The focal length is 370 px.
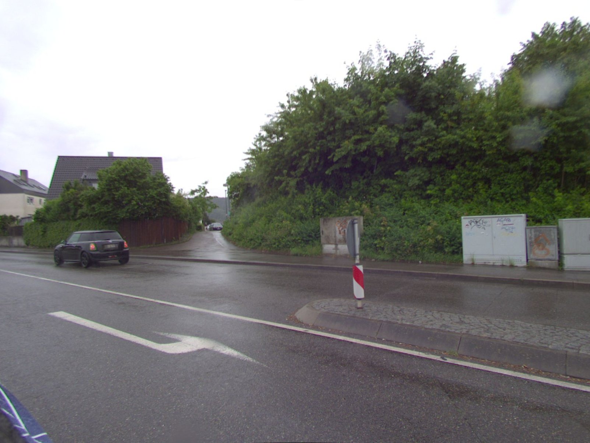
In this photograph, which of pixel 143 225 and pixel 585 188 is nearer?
pixel 585 188

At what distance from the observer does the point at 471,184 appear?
14.9 meters

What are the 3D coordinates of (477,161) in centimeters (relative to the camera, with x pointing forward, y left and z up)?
(1528, -767, 246)

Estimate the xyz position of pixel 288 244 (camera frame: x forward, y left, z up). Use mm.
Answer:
(16534, 261, -1030)

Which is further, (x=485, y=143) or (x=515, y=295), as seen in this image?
(x=485, y=143)

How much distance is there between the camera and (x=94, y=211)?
23205mm

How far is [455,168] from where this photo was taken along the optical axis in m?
15.3

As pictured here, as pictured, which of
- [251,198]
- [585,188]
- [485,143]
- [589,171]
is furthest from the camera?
[251,198]

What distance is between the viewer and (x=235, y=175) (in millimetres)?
34213

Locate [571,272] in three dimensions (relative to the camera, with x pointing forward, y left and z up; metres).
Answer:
(10.27, -7.80, -1.39)

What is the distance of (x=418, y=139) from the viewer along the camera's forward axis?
15.3 meters

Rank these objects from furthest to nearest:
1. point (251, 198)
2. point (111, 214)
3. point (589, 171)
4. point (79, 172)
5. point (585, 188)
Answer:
point (79, 172) > point (251, 198) > point (111, 214) > point (585, 188) > point (589, 171)

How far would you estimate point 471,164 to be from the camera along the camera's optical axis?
14.7 meters

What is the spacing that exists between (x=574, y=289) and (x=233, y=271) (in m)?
9.29

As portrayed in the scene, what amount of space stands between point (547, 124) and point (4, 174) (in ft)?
245

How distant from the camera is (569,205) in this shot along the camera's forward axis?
12.9m

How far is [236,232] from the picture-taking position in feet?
73.8

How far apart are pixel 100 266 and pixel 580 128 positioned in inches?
709

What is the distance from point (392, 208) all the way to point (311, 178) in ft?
19.3

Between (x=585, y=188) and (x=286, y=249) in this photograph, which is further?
(x=286, y=249)

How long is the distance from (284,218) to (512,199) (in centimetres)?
1018

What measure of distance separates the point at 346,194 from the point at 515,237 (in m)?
8.46

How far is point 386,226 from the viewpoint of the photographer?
14.5 meters
